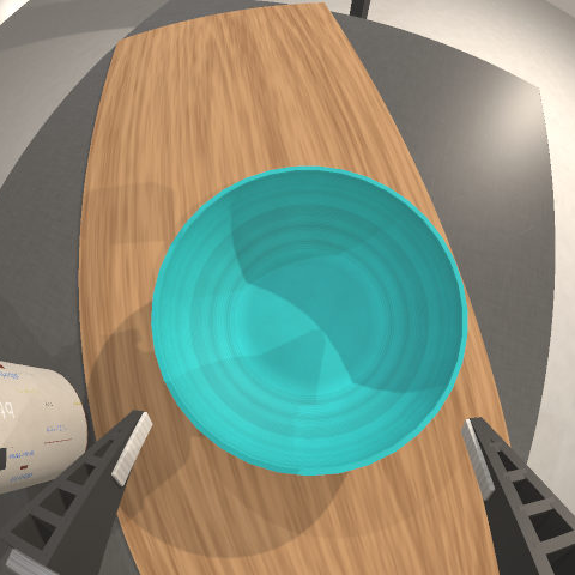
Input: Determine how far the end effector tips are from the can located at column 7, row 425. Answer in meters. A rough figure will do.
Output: ~0.14 meters
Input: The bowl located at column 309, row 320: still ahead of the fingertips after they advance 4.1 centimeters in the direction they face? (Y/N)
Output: Y
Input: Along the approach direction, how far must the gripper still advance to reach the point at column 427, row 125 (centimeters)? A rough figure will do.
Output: ~23 centimeters
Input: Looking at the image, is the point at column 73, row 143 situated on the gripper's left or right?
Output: left
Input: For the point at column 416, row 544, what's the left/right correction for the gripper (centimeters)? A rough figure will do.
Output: 6 centimeters to the right
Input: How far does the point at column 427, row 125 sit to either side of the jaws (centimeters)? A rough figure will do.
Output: 9 centimeters to the right
